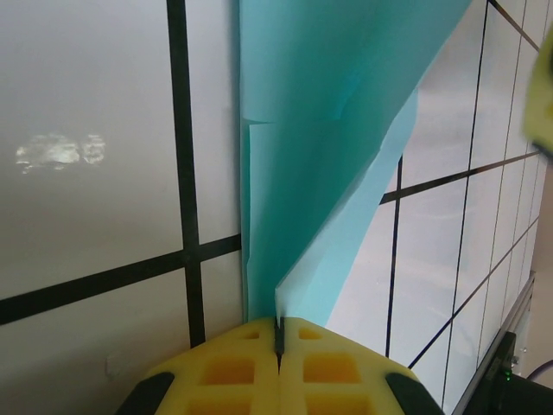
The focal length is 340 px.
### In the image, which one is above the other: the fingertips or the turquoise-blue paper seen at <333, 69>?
The turquoise-blue paper seen at <333, 69>.

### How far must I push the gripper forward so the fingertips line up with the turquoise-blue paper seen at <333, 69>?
~3.4 cm.

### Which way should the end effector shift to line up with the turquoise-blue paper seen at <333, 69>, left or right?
Right.

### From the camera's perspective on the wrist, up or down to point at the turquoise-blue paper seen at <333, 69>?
Up.

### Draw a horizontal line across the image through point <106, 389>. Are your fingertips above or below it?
Above.

